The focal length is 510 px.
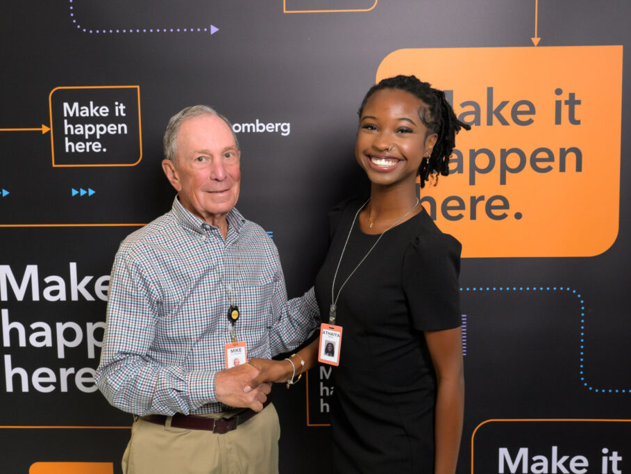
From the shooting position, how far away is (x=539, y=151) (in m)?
1.88

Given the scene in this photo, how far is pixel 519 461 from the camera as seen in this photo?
6.63ft

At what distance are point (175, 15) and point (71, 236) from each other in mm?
911

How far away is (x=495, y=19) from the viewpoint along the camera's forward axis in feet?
6.03

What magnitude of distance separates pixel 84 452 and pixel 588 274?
6.88ft

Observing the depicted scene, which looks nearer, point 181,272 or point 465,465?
point 181,272

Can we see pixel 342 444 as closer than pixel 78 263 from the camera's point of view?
Yes

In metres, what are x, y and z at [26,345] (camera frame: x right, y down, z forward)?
(-1.13, 0.42, 2.01)

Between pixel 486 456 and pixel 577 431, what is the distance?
0.36 metres

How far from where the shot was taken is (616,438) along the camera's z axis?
6.52 feet

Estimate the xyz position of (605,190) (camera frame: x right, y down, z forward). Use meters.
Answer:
(1.07, -0.17, 1.89)

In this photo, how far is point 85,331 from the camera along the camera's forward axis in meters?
2.00

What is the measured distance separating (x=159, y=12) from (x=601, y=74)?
1.61 m

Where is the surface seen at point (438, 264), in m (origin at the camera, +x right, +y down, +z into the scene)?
(0.29, 0.06, 1.21)

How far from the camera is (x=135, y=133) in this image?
1919 millimetres

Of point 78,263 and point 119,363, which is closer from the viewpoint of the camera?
point 119,363

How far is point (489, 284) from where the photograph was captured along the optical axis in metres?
1.96

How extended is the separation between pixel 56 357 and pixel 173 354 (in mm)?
917

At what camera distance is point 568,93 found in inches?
73.1

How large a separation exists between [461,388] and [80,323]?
1470mm

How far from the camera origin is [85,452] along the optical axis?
6.80ft
